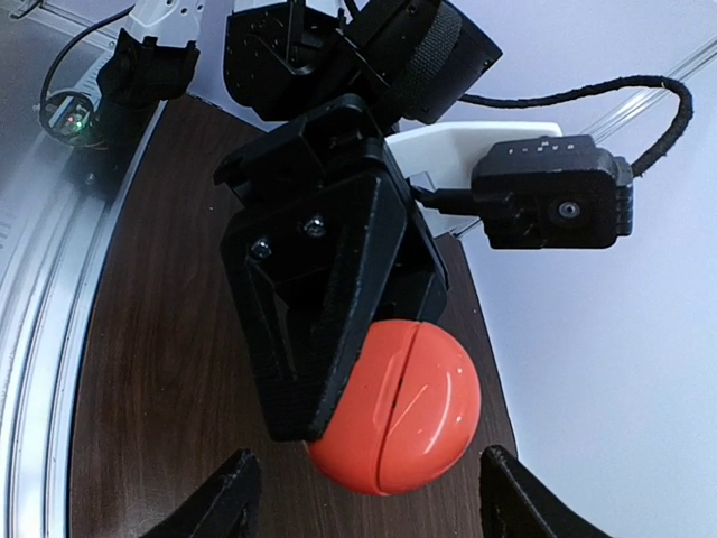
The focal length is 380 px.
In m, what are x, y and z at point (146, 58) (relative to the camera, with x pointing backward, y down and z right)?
(-0.269, -0.188, -0.197)

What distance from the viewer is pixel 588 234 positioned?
0.363 ft

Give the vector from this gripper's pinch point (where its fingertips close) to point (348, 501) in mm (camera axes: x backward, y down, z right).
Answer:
(-264, 199, -18)

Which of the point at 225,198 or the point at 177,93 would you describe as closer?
the point at 177,93

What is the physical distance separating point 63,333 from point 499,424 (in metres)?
0.674

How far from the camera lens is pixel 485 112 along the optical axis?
0.674 meters

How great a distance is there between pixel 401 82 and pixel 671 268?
2.194ft

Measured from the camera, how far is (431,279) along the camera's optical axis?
13.7 cm

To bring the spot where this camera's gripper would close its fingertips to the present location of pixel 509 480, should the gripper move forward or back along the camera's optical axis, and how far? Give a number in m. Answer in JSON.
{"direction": "back", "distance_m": 0.020}

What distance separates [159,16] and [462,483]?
673 mm

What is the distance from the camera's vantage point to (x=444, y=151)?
5.43 inches

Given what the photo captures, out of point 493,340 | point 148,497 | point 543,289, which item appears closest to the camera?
point 148,497

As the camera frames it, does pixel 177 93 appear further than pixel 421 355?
Yes

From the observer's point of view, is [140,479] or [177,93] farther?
[177,93]

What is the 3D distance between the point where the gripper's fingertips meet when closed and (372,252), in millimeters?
60

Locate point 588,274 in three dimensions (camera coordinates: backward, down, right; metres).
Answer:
(-0.667, 0.015, 0.447)

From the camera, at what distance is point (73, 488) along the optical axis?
0.194 m

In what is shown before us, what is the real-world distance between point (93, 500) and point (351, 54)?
0.353 meters

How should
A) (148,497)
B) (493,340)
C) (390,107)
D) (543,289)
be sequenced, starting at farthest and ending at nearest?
(493,340)
(543,289)
(148,497)
(390,107)

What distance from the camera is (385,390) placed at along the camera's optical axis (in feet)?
0.284

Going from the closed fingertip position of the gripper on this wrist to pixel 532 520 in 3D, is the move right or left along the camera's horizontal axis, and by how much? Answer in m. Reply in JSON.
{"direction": "right", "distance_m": 0.031}

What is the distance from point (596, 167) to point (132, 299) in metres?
0.362

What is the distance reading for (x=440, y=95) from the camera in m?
0.168

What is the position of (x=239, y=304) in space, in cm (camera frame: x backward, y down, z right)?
(-11.5, 1.2, -3.9)

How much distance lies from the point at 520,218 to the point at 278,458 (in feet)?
1.066

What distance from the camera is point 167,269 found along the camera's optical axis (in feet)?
1.154

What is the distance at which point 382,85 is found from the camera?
0.563ft
